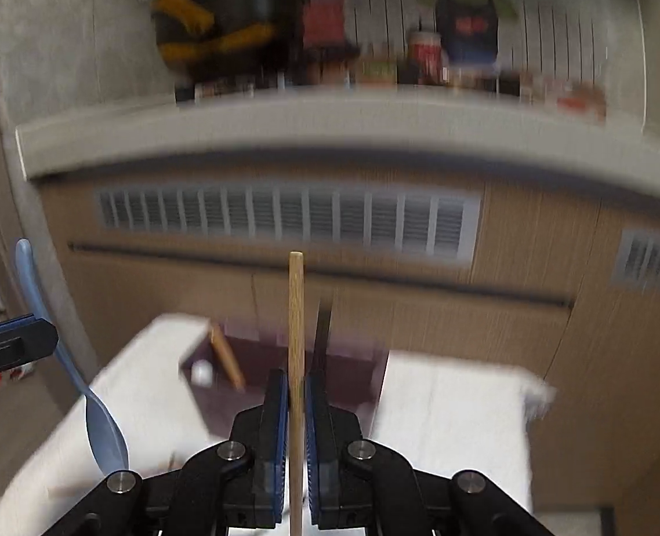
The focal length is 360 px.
Give me the direct distance from the dark brown utensil box at <274, 357> to the dark pot at <239, 10>. Give it in centimetres. A rough figure will do. -> 56
Give me the direct distance from point <312, 307> to the white table at <460, 404>. Give it in centimetres. A rough figure will do. -> 24
Give me the direct distance from point <462, 167> to point <391, 269>. Give it in centimetres. A rough figure will do. -> 15
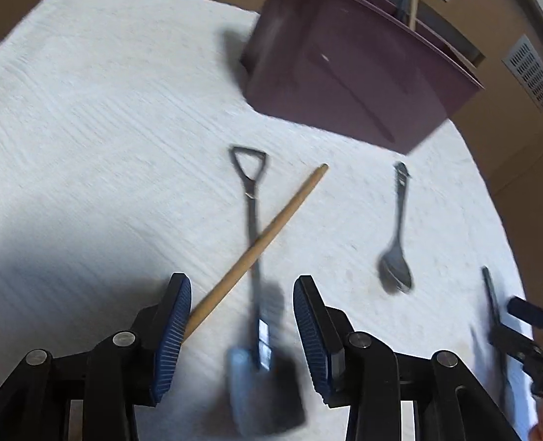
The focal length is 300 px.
Give me the direct distance from the wooden stick at <264, 238> to the maroon utensil holder at <343, 65>. Give it in centimetres. A rough figure will do. -> 12
Give me the direct distance from the cut-out handle at <398, 233> to the shovel-shaped spoon at <256, 262>. Give it in centimetres. A rough figure will do. -> 12
Give me the direct distance from point <118, 229> to point <236, 13>. Give it in centimetres. A rough figure will do. -> 29
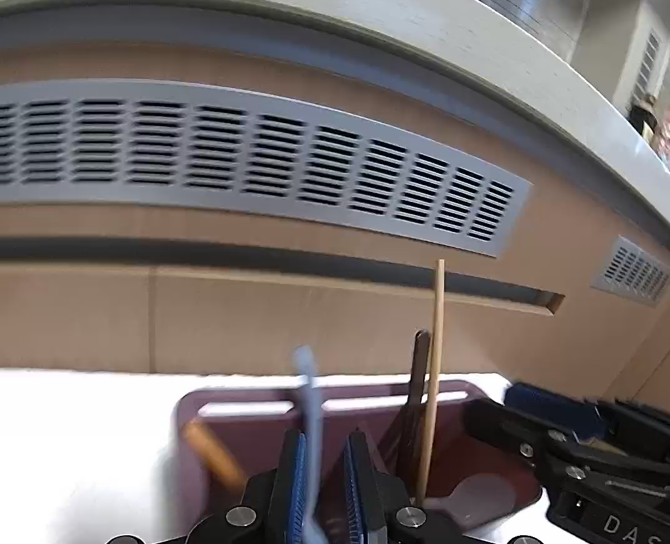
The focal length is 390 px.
Give me the direct distance from the tan handle at <212, 454> to the white table at <38, 481>. Give it in centimetres. A rough figure will do. -> 16
Give me the direct distance from point <475, 134> to the blue spoon at <309, 416>. Give it in centimetres. A rough figure will do. -> 23
Give me the direct distance from point <198, 122> to the maroon utensil holder at <256, 416>. Give it in centimetres. A rough figure will do. -> 17
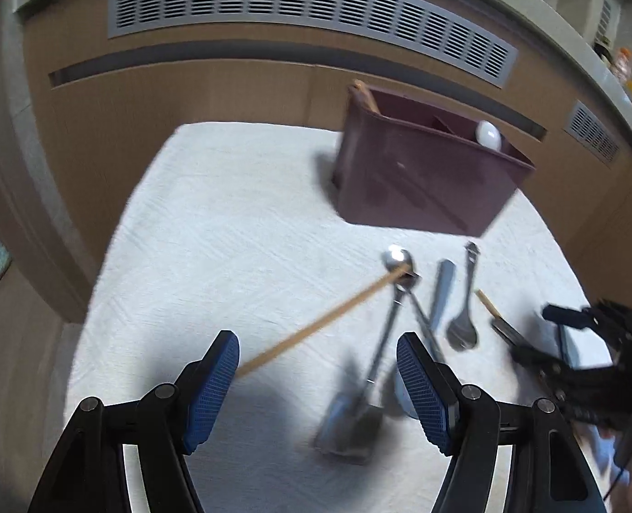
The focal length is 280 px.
Give me the direct distance from the white cloth at <224, 234> to the white-ended utensil at <488, 134>. Give it in centimetres. A rough figure will do. -> 28
Give me the direct distance from the maroon utensil holder at <425, 170> to point <364, 209>. Give it in centimetres. A rough figure will do. -> 6
Give me the direct distance from point <252, 72> to point <132, 272>. Give it in centimetres. A rough figure will do. -> 29
